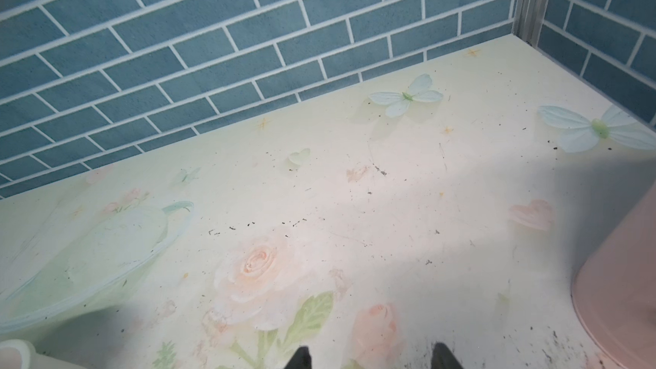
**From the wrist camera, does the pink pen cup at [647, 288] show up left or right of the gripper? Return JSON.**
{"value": "right"}

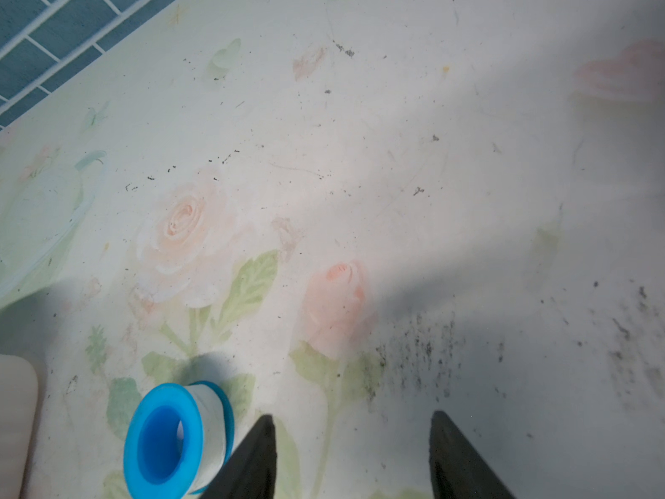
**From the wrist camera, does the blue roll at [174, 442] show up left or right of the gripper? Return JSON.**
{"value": "left"}

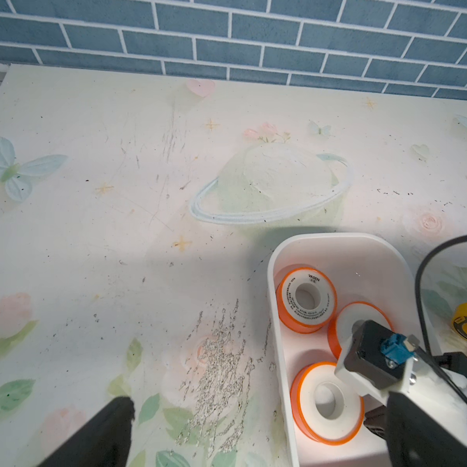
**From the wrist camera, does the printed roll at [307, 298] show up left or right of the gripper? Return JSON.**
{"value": "right"}

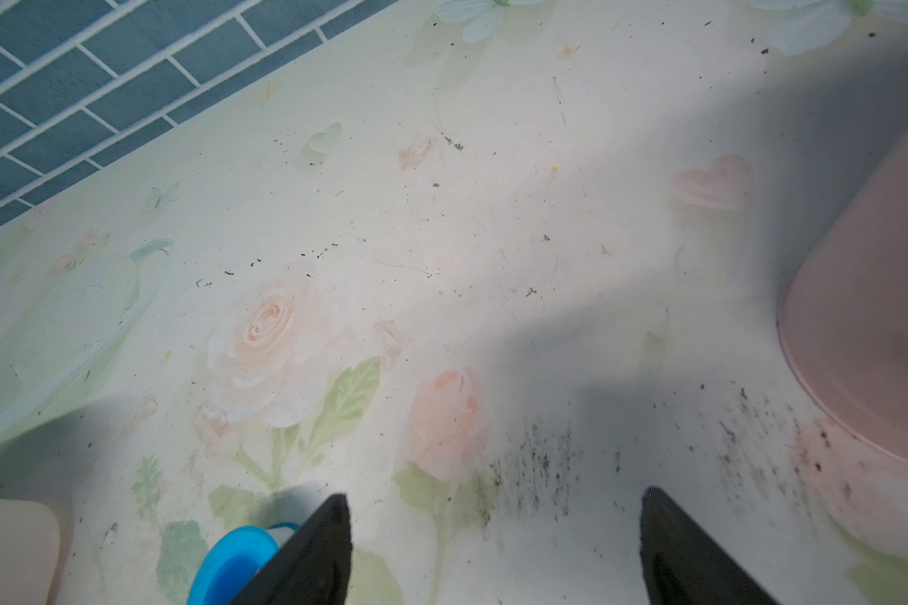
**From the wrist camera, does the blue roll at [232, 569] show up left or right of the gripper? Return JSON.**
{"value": "left"}

